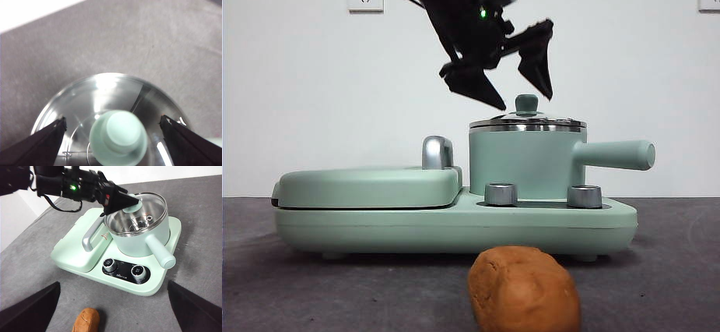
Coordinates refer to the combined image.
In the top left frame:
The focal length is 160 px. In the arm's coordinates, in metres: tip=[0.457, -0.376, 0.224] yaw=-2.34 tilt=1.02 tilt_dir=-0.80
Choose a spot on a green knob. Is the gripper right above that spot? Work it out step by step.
Green knob: pixel (118, 136)
Going straight down, the gripper lands at: (114, 120)
Gap right in the image ~ 0.003 m
Gap up in the image ~ -0.013 m
Image right, in the arm's axes = (cos(yaw), sin(yaw)) = (cos(-2.34), sin(-2.34)) = (-0.696, -0.718)
Image up, in the arm's axes = (-sin(yaw), cos(yaw)) = (0.718, -0.696)
Move = gap right * image right + gap up * image up = 0.003 * (-0.696, -0.718) + (-0.013) * (0.718, -0.696) = (-0.011, 0.007) m
New position = tip + move = (0.457, -0.376) + (-0.011, 0.007) = (0.446, -0.369) m
Distance to move = sqrt((-0.011)**2 + 0.007**2) = 0.013 m
Lined up (within 0.02 m)? 0.013 < 0.02, so yes
